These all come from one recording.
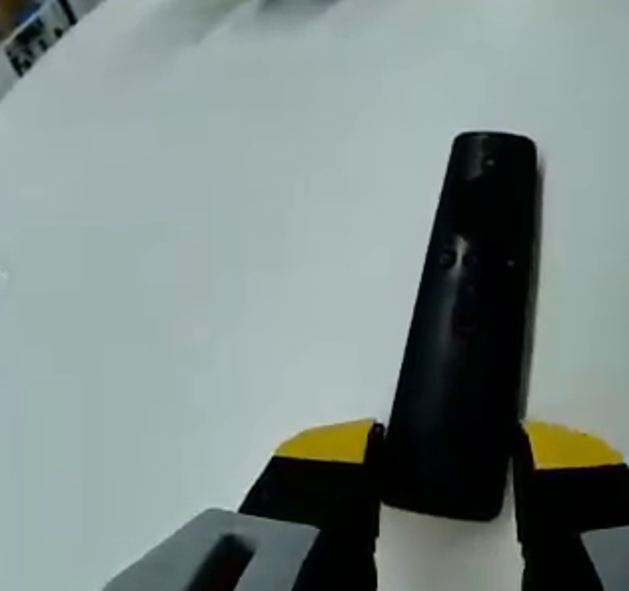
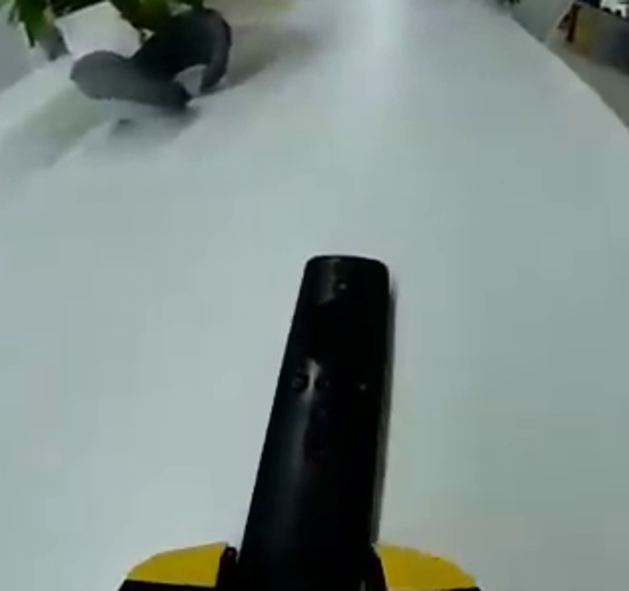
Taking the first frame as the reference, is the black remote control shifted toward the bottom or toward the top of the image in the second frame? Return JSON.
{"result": "toward the bottom"}

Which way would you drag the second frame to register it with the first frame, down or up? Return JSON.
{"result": "up"}

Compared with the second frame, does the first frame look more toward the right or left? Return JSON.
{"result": "left"}

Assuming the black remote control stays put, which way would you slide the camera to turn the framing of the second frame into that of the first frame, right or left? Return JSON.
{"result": "left"}

